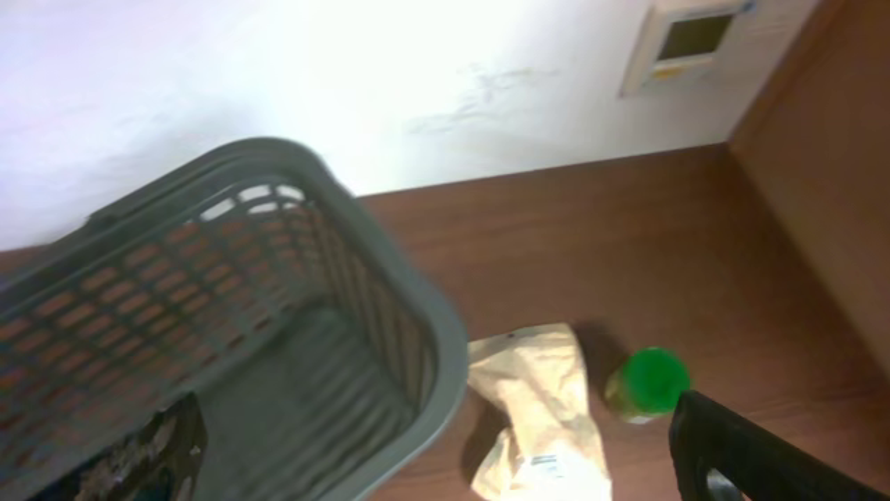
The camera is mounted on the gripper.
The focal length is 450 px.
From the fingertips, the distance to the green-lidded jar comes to 44.2 cm.
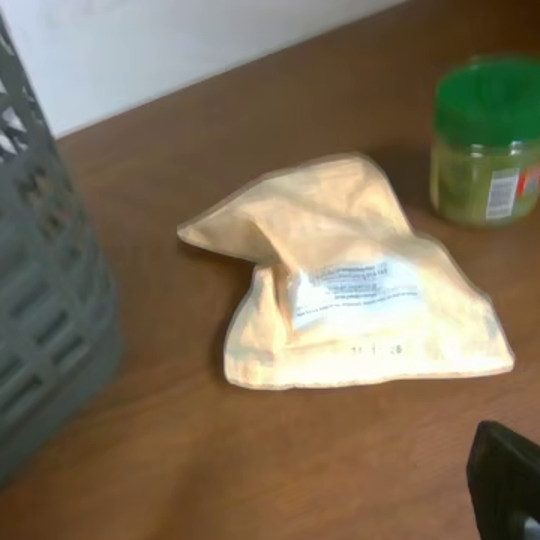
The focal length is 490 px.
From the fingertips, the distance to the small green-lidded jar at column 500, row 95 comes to 28.1 cm.
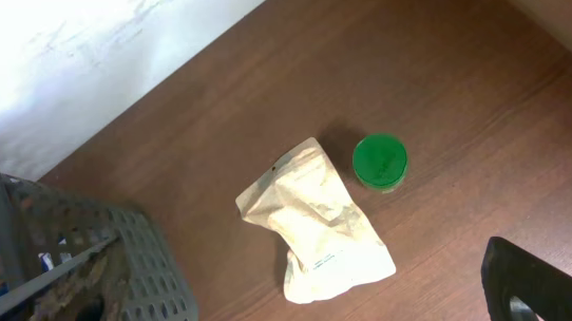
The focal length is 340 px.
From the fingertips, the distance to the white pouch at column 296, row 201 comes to 38.1 cm.
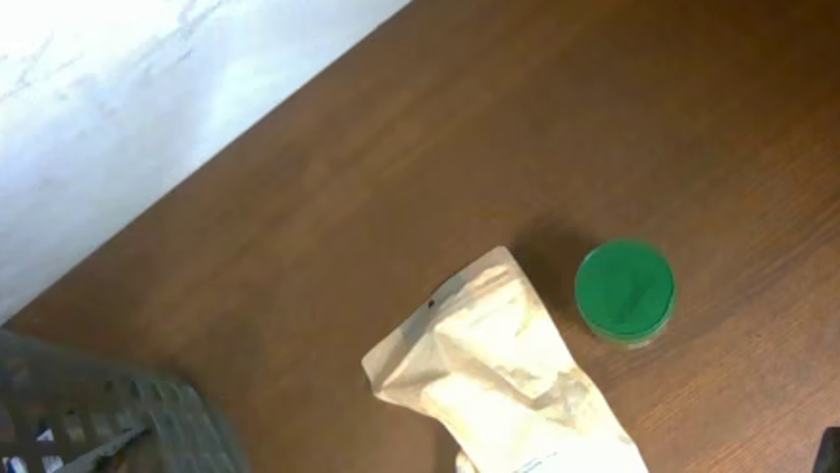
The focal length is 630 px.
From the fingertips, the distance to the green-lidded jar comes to 33.3 cm.
